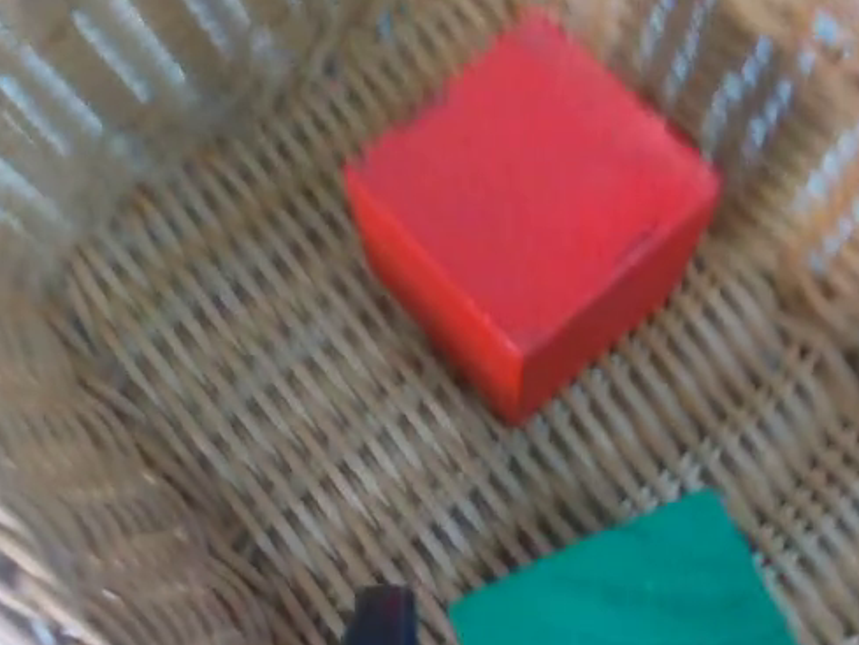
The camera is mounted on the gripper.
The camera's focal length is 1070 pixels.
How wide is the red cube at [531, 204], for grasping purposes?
6.5 cm
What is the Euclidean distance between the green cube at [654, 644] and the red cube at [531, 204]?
7.8 cm
